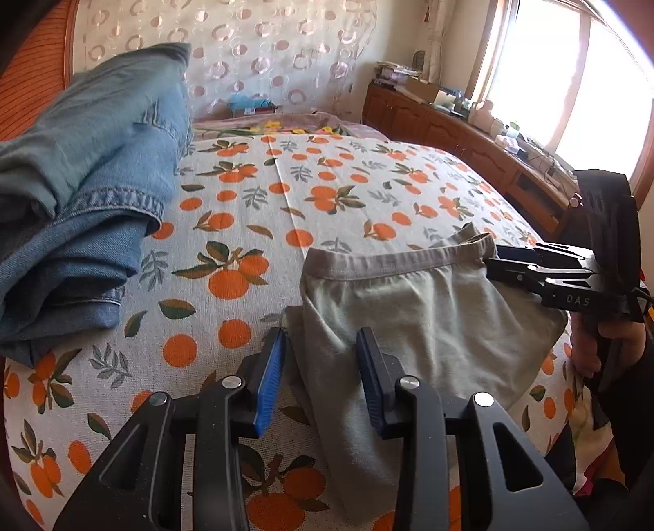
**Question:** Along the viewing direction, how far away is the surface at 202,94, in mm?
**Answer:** From the lens, the surface at 202,94 is about 1345 millimeters away.

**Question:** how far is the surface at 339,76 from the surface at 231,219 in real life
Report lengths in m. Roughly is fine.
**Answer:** The straight-line distance between the surface at 231,219 and the surface at 339,76 is 2.11 meters.

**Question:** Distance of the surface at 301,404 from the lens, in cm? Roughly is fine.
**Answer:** In this image, the depth of the surface at 301,404 is roughly 12 centimeters.

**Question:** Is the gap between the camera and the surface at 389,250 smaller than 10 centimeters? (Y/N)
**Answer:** N

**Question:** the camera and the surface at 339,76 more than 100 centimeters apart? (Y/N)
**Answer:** Y

